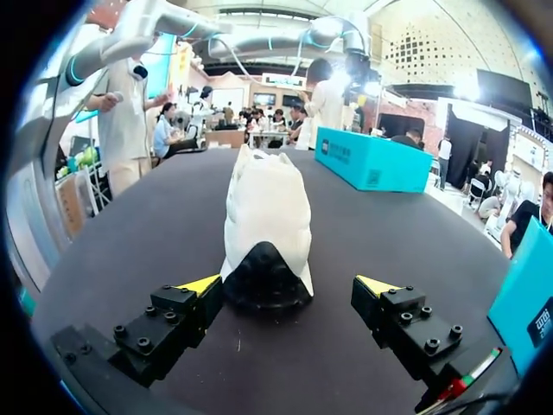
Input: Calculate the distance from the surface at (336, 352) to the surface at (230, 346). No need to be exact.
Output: approx. 9 centimeters
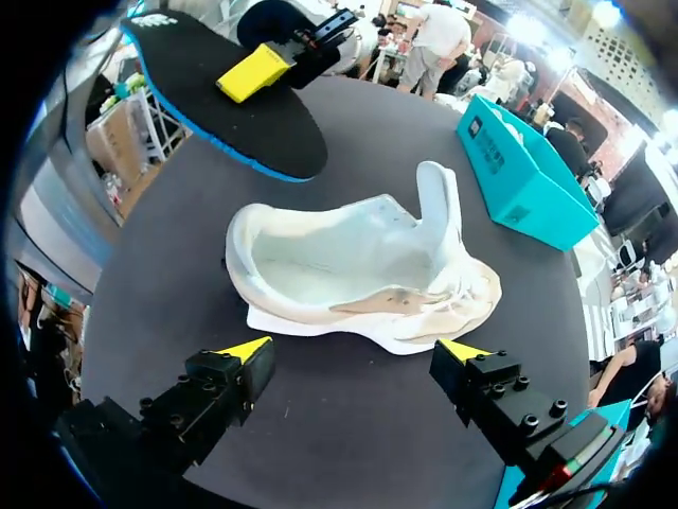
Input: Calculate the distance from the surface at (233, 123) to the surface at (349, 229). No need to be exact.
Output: approx. 12 centimeters
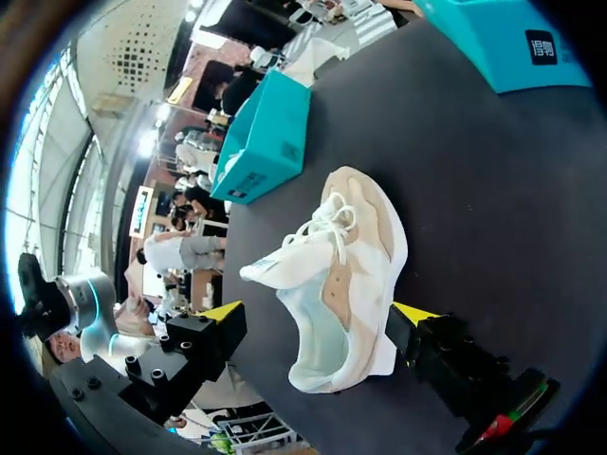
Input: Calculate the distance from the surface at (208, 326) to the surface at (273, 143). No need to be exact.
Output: approx. 40 centimeters
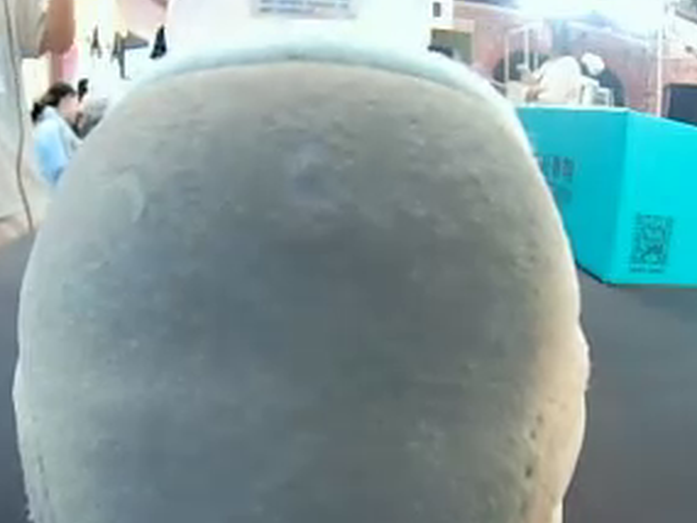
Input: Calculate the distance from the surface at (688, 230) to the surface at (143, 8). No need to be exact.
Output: approx. 518 centimeters
